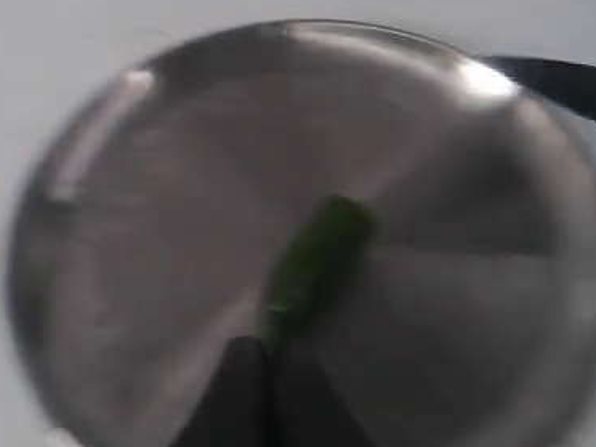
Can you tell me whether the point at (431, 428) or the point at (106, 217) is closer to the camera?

The point at (431, 428), I think.

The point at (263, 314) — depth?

It's roughly 34 cm from the lens.

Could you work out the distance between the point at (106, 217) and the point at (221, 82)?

~9 cm

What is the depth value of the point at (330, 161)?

That's 38 cm.

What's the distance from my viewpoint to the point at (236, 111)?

39 cm, roughly.

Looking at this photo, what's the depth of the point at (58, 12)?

The point at (58, 12) sits about 46 cm away.

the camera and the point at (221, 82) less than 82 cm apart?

Yes

